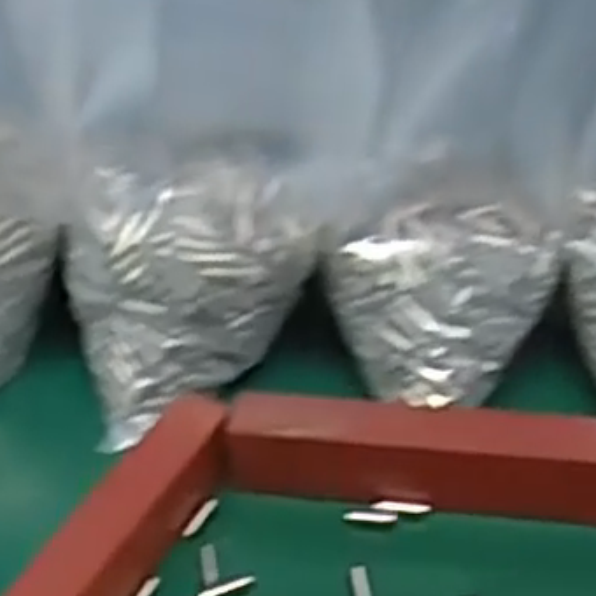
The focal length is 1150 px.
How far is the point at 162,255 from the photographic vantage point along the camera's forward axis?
1.678 ft

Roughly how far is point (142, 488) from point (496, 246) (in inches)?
7.35

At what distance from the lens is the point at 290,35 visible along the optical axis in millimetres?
518

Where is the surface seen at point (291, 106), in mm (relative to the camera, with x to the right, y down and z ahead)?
(-3, -84, 523)

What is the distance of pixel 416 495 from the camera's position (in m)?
0.48

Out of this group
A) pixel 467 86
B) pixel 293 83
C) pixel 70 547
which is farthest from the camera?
pixel 293 83

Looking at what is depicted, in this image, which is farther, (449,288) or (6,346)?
(6,346)

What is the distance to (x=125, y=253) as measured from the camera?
1.690 ft

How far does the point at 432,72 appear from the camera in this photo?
0.48 m

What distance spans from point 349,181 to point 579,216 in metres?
0.10

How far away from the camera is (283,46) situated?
52.0 centimetres

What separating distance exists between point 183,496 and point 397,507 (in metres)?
0.09

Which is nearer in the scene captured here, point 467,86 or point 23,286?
point 467,86

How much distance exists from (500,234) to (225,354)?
136mm

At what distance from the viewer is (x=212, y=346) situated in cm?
53.0

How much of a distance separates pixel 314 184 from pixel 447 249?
0.07 metres

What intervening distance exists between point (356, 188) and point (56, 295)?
0.536 ft

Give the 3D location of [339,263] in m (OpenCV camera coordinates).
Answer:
(0.018, -0.015, 0.521)

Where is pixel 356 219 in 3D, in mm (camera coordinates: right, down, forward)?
(25, -33, 512)

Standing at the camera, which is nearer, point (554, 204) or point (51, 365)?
point (554, 204)

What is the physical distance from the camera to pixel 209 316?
0.52m

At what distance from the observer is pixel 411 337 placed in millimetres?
509

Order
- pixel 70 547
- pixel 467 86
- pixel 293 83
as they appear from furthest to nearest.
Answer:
pixel 293 83 > pixel 467 86 > pixel 70 547
